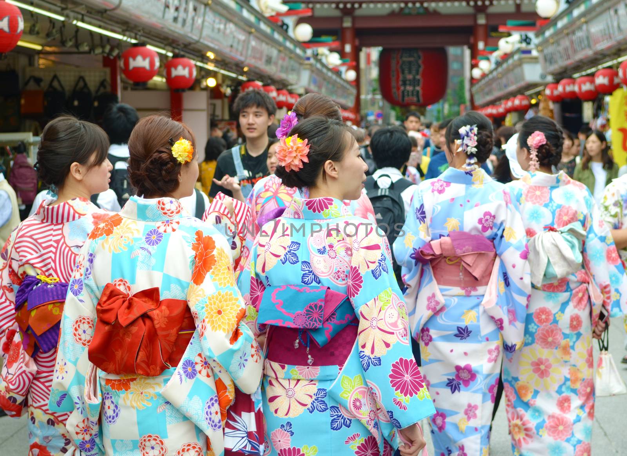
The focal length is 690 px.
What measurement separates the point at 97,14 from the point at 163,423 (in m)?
5.85

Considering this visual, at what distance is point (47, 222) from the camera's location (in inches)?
114

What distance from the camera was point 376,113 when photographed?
177 feet

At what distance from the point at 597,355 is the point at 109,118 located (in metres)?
4.34

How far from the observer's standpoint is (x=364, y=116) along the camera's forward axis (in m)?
50.9

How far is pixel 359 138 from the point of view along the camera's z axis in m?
5.93

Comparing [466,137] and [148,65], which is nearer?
[466,137]

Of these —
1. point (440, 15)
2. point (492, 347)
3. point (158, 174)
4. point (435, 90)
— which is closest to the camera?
point (158, 174)

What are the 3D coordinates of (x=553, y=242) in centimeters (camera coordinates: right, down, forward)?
(125, 8, 360)

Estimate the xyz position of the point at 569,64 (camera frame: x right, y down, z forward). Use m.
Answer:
(5.14, -3.27, 13.83)

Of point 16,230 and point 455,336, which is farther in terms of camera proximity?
point 455,336

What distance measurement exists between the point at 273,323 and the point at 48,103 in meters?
9.21

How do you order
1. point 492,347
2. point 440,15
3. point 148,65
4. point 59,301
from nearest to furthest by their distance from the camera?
1. point 59,301
2. point 492,347
3. point 148,65
4. point 440,15

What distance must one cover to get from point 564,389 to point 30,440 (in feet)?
8.76

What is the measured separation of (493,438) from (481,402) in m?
1.00

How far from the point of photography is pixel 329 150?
2.44 m

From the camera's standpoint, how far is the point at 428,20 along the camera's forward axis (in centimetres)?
3003

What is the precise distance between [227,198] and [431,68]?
3594 cm

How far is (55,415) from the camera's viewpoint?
278cm

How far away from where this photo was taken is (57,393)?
2410 mm

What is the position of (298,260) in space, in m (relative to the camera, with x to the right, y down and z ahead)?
(-0.05, 0.11, 2.37)

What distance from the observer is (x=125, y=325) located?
219cm
